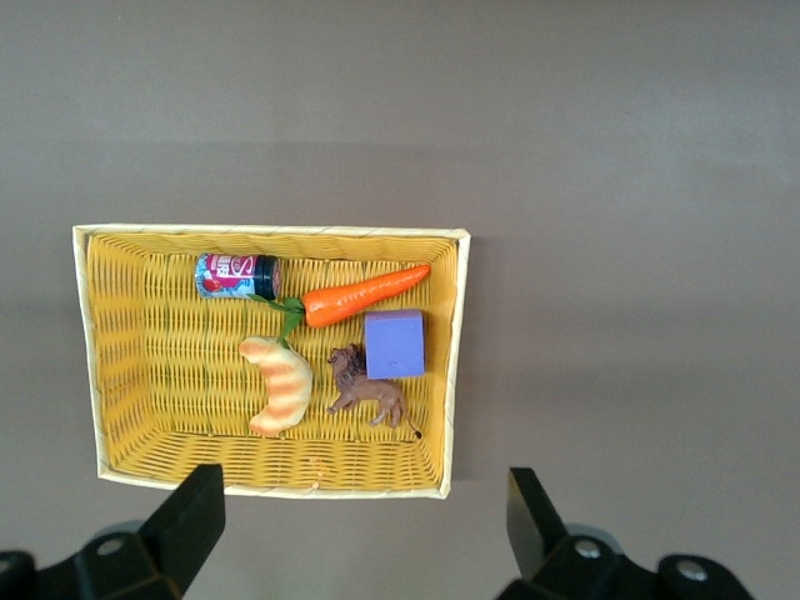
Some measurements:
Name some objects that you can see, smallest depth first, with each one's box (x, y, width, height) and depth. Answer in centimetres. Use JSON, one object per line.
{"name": "blue block", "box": [365, 310, 60, 69], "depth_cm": 49.8}
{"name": "orange carrot", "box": [302, 265, 128, 63], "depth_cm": 51.6}
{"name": "croissant", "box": [239, 336, 73, 100], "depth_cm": 53.0}
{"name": "brown lion figurine", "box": [328, 344, 93, 95], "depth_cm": 53.5}
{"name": "yellow wicker basket", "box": [74, 225, 396, 274], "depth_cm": 57.2}

